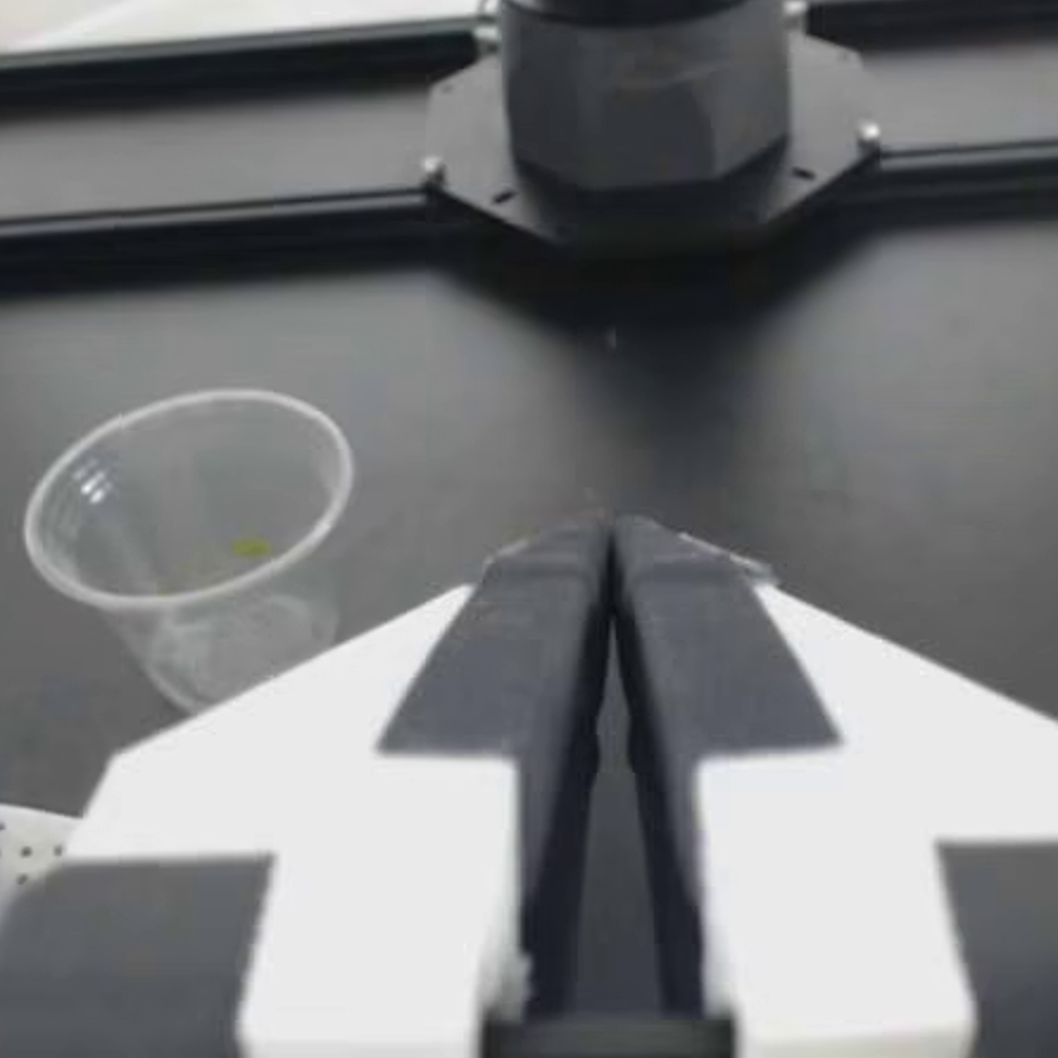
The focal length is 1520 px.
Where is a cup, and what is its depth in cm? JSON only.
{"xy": [189, 540], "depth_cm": 49.2}
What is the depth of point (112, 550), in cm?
46.3
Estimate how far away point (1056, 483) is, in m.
0.52
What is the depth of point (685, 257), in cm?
63.0
